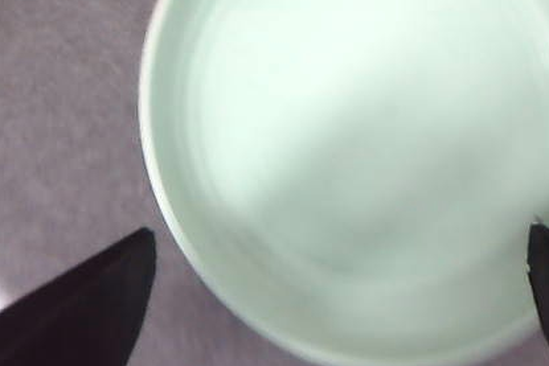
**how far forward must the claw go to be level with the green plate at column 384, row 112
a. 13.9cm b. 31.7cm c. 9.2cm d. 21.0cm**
a.

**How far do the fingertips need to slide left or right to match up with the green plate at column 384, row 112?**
1.8cm to the right

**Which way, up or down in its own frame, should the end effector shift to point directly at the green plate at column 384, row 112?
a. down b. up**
a.

